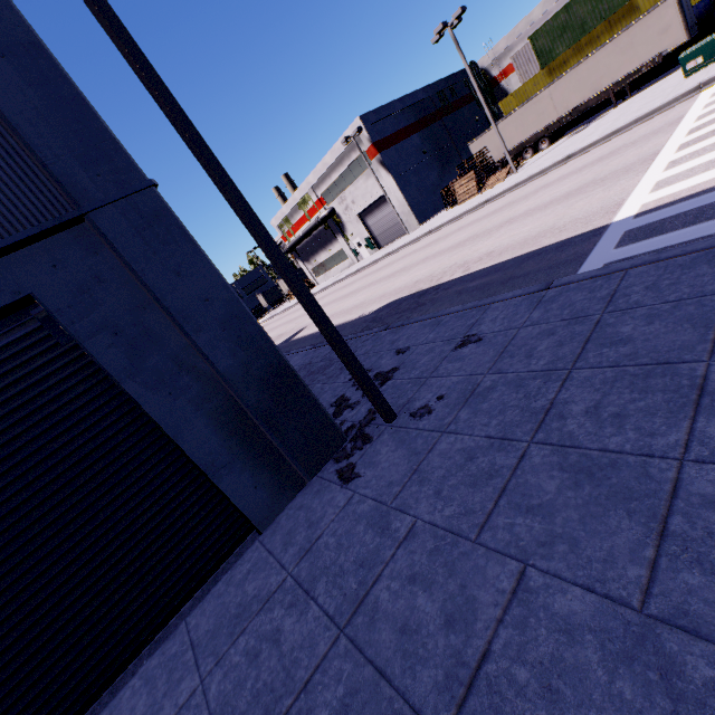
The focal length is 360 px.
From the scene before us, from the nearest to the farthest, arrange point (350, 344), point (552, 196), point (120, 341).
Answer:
point (120, 341) → point (350, 344) → point (552, 196)

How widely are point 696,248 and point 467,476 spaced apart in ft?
15.1

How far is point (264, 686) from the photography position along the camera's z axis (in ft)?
10.7

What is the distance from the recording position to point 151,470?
16.8 feet

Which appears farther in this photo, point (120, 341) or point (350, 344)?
point (350, 344)

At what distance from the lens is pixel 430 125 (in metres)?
37.0

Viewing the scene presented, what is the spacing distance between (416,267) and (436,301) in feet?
25.3

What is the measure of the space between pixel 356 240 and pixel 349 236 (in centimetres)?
116

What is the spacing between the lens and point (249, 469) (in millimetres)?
5547

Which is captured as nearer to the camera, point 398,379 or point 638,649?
point 638,649

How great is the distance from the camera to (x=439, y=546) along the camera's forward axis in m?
3.40

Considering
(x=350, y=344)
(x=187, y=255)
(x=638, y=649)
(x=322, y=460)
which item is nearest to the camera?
(x=638, y=649)

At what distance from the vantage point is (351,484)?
511 centimetres

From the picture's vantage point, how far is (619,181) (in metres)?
10.5

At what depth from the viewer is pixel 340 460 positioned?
586cm

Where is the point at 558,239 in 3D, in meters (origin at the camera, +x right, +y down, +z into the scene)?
(5.30, -3.11, 9.45)

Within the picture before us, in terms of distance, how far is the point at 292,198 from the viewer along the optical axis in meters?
44.4

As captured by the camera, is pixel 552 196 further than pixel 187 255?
Yes

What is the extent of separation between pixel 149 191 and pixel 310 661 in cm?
585

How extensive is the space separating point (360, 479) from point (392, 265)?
21162mm

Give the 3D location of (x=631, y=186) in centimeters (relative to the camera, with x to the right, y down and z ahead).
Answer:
(735, -460, 959)

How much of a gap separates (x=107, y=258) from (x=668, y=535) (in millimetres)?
6467

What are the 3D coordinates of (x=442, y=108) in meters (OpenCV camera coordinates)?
(9.09, -26.44, 38.03)
